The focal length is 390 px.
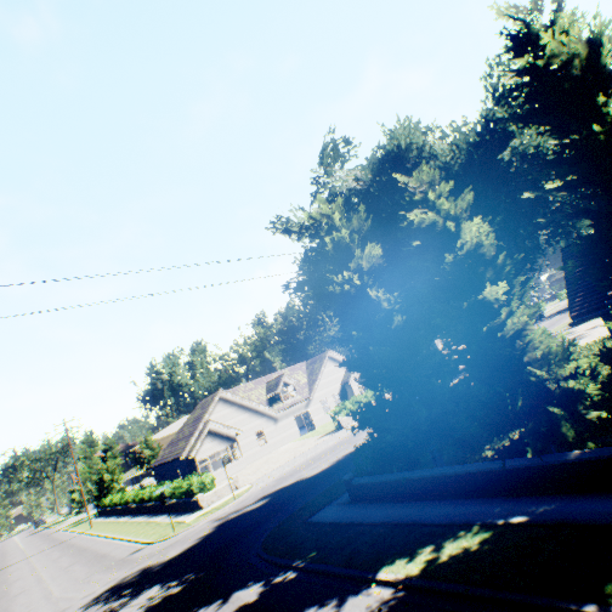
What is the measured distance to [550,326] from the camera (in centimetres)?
4103

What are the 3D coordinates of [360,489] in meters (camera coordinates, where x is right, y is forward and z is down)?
(2.01, 14.05, 6.53)

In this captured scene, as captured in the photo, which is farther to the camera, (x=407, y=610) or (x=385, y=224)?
(x=385, y=224)

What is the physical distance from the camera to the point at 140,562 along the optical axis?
20.4 m

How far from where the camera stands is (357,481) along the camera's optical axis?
1405 centimetres

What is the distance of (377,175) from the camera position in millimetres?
15796

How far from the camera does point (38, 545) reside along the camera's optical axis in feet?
173

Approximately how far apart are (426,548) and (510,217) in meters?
11.6

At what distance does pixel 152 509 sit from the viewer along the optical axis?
35.7 m

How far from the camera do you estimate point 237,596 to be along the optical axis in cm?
1151

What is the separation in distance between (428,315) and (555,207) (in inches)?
289

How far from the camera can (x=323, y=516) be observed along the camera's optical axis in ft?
47.0

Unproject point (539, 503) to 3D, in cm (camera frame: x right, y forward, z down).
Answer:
(530, 853, 443)

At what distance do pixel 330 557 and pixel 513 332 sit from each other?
780cm

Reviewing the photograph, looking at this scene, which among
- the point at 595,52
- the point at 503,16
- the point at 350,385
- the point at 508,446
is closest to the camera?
the point at 595,52

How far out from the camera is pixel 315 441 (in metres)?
34.7

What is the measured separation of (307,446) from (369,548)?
2421 centimetres

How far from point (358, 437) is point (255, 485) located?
749cm

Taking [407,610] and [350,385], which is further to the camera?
[350,385]

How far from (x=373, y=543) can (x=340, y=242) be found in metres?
9.08

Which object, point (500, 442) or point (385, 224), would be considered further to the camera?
point (385, 224)

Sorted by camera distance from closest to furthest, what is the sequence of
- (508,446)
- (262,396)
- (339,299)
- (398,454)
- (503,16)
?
(503,16), (508,446), (398,454), (339,299), (262,396)

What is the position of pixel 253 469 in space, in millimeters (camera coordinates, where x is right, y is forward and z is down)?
(-4333, 34838, 14041)
